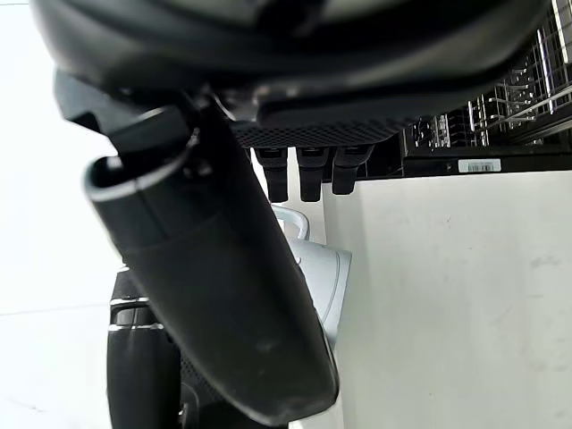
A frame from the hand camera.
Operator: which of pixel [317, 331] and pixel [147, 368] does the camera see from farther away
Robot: Of pixel [317, 331] and pixel [147, 368], the more distant from the viewpoint is pixel [147, 368].
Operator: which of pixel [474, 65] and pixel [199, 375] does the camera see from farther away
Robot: Of pixel [474, 65] and pixel [199, 375], the more distant from the viewpoint is pixel [199, 375].
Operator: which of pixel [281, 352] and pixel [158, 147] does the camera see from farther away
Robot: Of pixel [281, 352] and pixel [158, 147], the more distant from the viewpoint is pixel [281, 352].
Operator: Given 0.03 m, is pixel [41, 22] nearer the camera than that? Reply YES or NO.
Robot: NO
